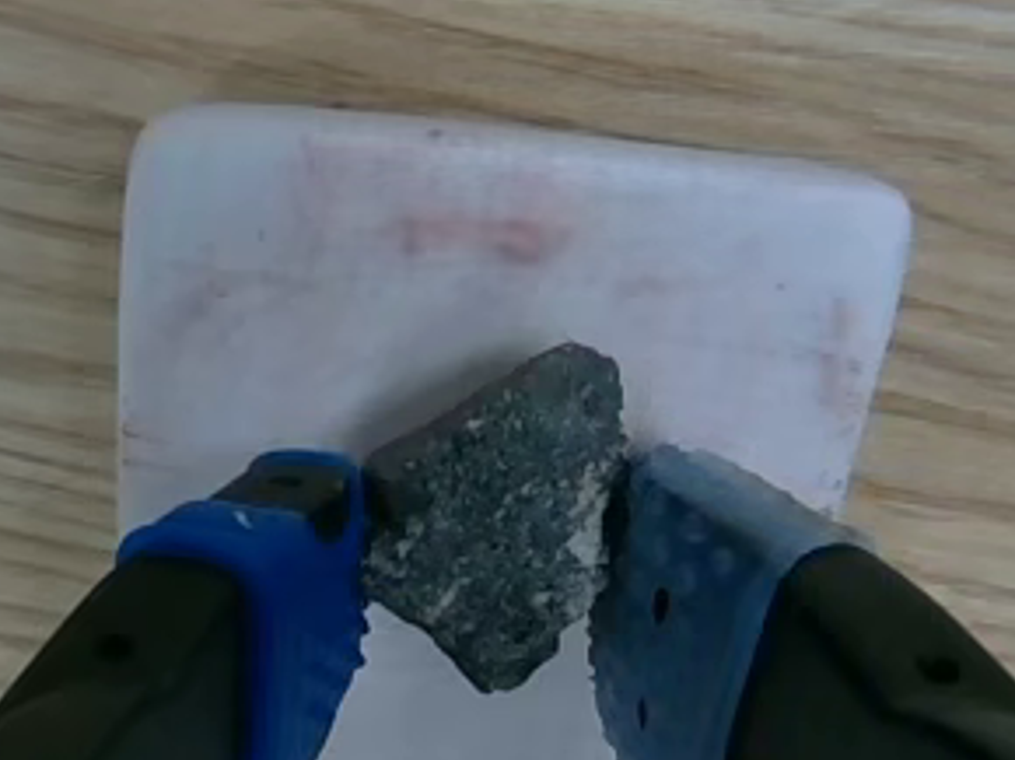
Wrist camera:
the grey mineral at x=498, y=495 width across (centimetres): 2
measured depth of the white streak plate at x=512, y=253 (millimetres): 113
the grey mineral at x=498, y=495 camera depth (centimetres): 13
